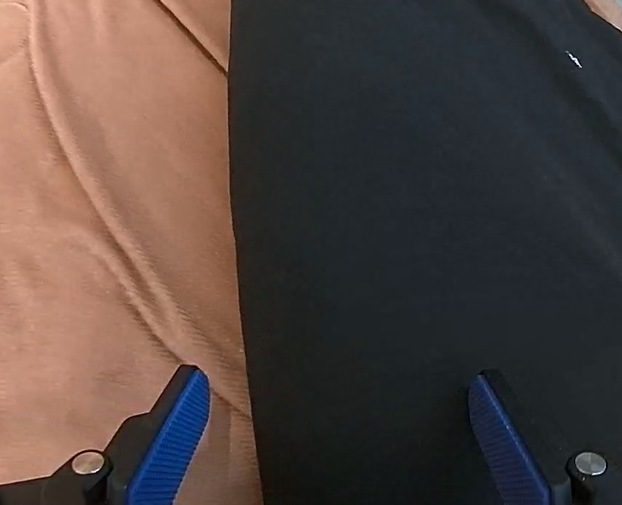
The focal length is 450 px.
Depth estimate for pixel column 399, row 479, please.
11.7 cm

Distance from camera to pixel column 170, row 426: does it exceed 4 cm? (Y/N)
Y

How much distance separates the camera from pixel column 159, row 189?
16.0 cm

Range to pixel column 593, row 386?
14.9 cm

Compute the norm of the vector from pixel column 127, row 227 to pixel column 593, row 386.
18.8 cm

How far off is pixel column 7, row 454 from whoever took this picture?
10.7 cm

